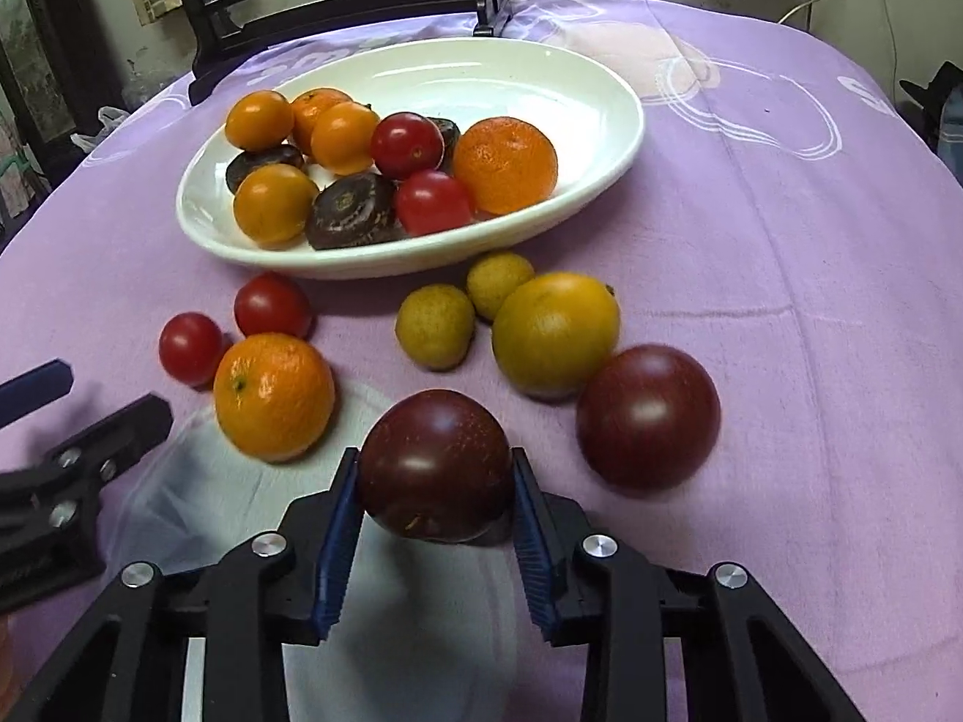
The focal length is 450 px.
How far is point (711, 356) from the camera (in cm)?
14.0
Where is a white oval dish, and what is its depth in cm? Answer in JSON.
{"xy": [589, 113], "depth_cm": 22.1}
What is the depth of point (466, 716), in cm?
9.1
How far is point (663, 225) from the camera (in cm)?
18.0
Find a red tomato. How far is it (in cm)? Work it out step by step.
Location: (431, 203)
Edge pixels: (396, 210), (467, 191)
Span in the image = √((467 - 396)² + (210 - 191)²) = 73 px
True span ≈ 2.8 cm
Distance from the camera = focal length · true span / span in the image = 450 · 2.8 / 73 = 17.3 cm
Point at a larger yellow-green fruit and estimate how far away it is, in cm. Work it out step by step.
Location: (557, 328)
Edge pixels: (510, 381), (598, 281)
Span in the image = √((598 - 510)² + (381 - 281)²) = 133 px
True span ≈ 4.0 cm
Distance from the camera = focal length · true span / span in the image = 450 · 4.0 / 133 = 13.5 cm
